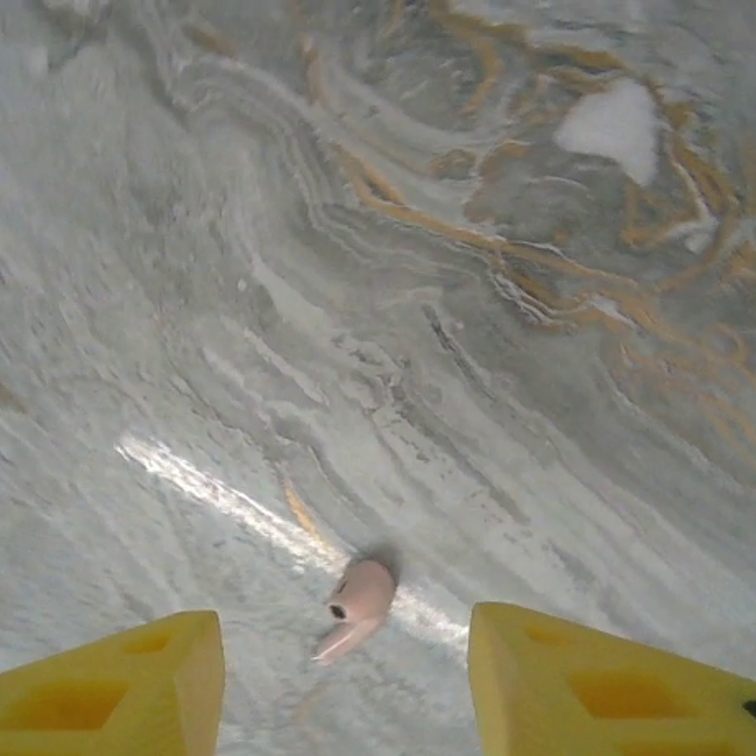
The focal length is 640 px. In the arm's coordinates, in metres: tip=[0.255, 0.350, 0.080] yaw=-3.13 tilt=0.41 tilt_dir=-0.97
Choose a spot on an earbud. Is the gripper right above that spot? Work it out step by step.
Earbud: pixel (359, 600)
Going straight down, the gripper lands at: (407, 512)
Gap right in the image ~ -0.010 m
Gap up in the image ~ -0.019 m
Image right, in the arm's axes = (cos(yaw), sin(yaw)) = (cos(-3.13), sin(-3.13)) = (-1.000, -0.012)
Image up, in the arm's axes = (-sin(yaw), cos(yaw)) = (0.012, -1.000)
Move = gap right * image right + gap up * image up = -0.010 * (-1.000, -0.012) + (-0.019) * (0.012, -1.000) = (0.010, 0.019) m
Target = tip + move = (0.255, 0.350) + (0.010, 0.019) = (0.265, 0.369) m
Distance to move = sqrt(0.010**2 + 0.019**2) = 0.021 m
Lined up (within 0.02 m)? 0.021 >= 0.02, so no
